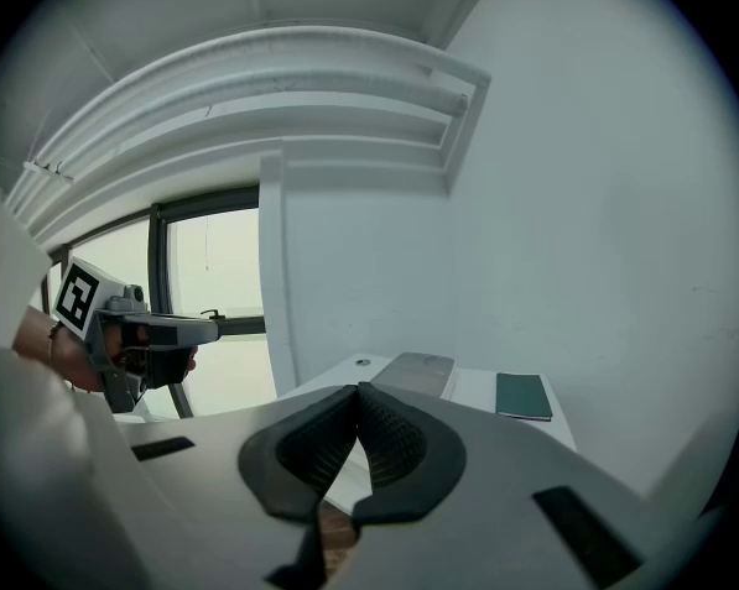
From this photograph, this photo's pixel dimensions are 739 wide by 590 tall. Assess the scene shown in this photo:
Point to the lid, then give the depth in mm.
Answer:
[414, 370], 535 mm

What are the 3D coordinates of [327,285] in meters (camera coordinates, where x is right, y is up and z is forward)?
(-0.202, 0.047, 0.879)

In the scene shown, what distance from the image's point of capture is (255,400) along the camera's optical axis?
1.09m

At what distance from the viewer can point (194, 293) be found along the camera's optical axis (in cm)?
96.7

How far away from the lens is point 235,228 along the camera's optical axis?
991mm

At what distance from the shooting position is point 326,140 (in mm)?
828

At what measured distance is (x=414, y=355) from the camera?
2.090ft

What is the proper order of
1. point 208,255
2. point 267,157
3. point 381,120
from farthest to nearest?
point 208,255 > point 381,120 > point 267,157

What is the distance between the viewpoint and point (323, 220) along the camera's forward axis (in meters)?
0.86

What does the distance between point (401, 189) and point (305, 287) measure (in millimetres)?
733

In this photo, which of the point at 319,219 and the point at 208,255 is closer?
the point at 319,219

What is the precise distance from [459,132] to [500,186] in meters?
0.45

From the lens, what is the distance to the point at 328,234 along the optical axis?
86.7cm

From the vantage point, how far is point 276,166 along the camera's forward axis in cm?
74.6

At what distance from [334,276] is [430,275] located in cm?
51.2

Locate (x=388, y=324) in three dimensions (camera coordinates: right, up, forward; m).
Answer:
(0.096, -0.154, 0.957)

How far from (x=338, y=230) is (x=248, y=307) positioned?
0.76 meters
